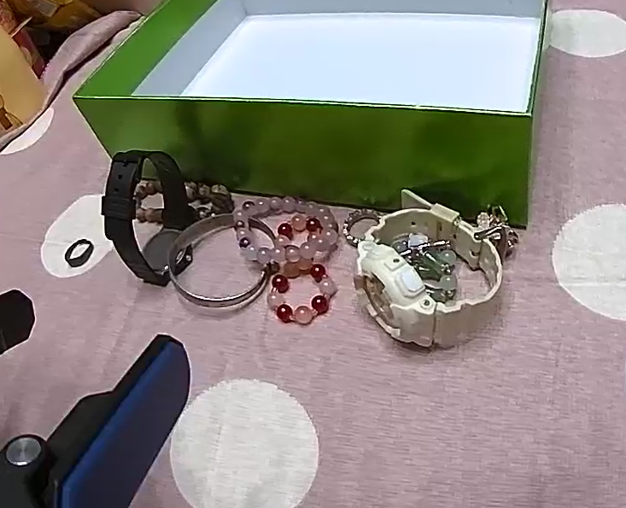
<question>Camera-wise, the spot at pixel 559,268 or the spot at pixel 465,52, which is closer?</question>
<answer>the spot at pixel 559,268</answer>
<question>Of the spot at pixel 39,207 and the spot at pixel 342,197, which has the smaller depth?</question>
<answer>the spot at pixel 342,197</answer>
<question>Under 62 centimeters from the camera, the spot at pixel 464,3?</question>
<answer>yes</answer>
